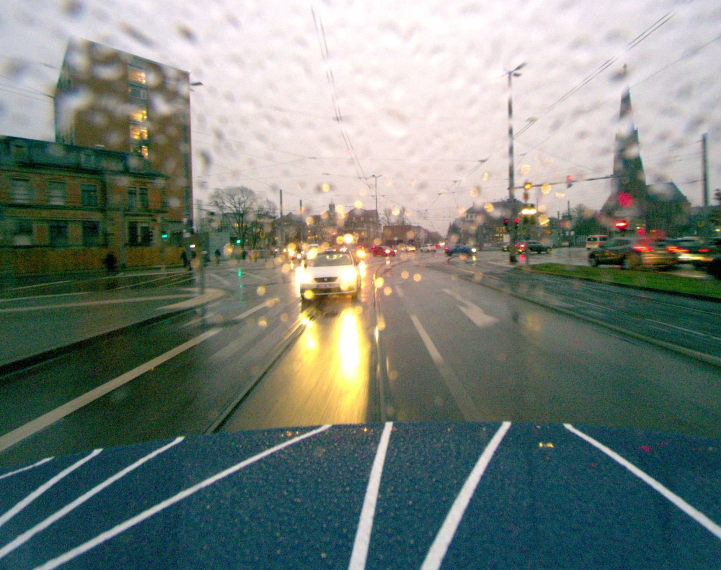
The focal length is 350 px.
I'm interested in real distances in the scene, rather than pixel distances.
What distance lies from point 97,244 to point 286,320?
144 ft

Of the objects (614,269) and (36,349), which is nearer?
(36,349)

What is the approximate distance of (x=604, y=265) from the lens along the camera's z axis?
1659cm

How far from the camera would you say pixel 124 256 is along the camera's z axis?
116 ft

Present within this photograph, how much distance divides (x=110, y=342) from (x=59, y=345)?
2.38 ft

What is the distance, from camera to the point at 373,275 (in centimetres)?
1904

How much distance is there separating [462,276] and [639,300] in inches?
325

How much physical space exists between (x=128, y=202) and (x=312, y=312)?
1712 inches

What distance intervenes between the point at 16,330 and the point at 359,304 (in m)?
7.81

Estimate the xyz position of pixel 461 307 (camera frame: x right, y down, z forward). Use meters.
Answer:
(2.66, 0.57, 8.84)

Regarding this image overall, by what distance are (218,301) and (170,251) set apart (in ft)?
113

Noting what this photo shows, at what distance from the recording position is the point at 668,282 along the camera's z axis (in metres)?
10.7

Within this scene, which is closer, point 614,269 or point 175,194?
point 614,269

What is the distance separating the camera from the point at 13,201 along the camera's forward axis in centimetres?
3744

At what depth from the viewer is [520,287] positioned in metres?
12.0

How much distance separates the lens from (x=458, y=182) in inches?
869

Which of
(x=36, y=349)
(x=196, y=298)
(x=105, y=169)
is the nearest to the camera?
(x=36, y=349)

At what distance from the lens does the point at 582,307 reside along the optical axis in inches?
321

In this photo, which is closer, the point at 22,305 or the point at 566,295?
the point at 566,295

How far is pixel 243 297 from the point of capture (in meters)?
13.5

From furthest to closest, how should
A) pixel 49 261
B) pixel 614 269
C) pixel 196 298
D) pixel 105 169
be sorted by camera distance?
pixel 105 169 > pixel 49 261 > pixel 614 269 > pixel 196 298

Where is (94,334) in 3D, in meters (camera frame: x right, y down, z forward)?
(-5.39, 0.96, 7.85)

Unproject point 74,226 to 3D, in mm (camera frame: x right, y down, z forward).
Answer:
(-30880, -6623, 40599)
